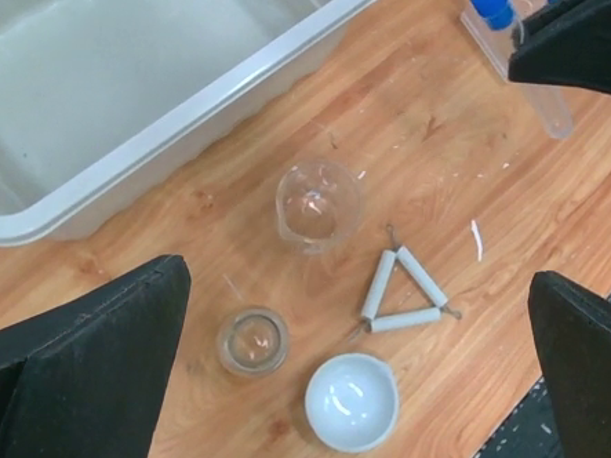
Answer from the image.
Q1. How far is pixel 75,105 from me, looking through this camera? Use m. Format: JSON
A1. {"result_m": 0.450}

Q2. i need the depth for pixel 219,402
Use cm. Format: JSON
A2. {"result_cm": 42.3}

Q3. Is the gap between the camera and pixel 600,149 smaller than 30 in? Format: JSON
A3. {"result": true}

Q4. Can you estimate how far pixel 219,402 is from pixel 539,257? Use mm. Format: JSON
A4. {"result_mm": 273}

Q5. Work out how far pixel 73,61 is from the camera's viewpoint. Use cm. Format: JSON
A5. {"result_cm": 45.7}

